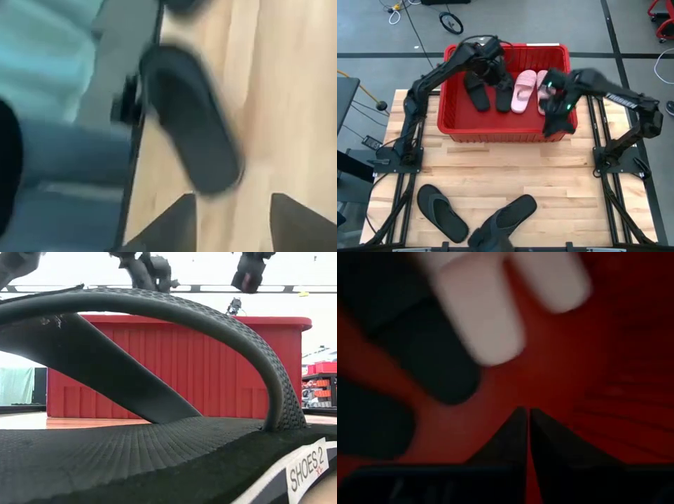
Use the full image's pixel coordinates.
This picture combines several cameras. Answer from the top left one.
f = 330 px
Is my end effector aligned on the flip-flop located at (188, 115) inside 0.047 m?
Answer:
No
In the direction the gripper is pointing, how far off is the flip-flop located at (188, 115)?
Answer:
Roughly 368 mm.
